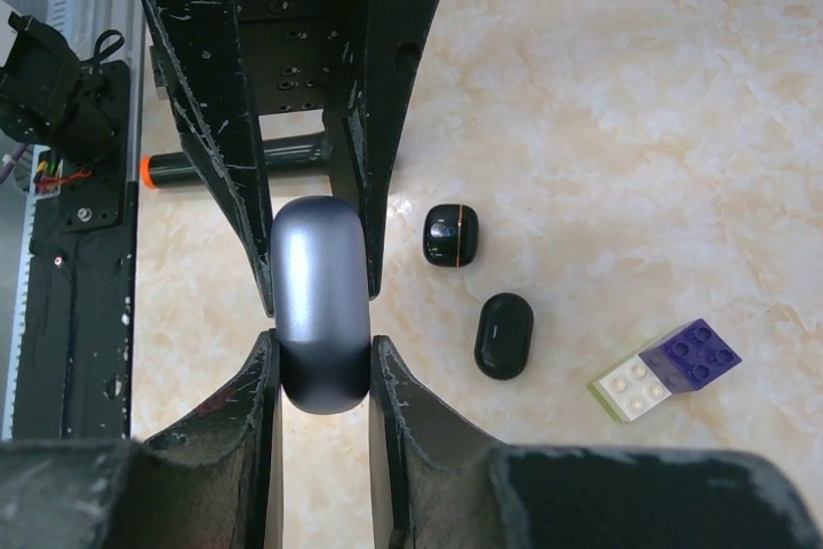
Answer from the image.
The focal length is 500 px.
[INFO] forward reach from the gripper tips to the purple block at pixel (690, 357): 7.1 centimeters
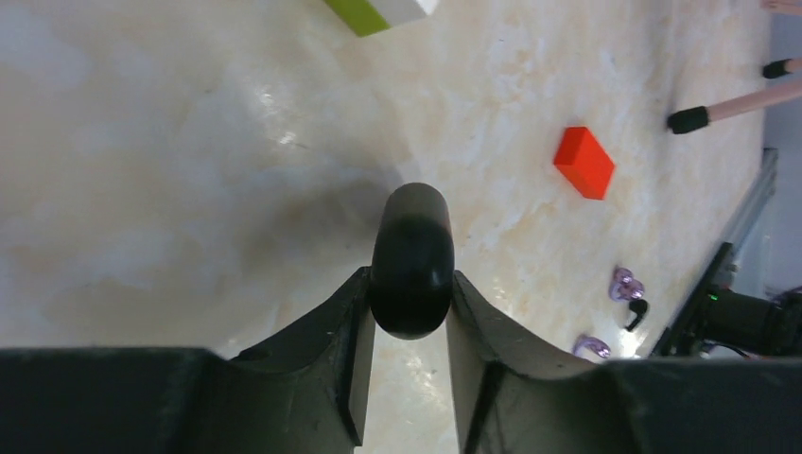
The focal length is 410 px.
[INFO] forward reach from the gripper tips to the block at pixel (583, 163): 10.4 centimeters
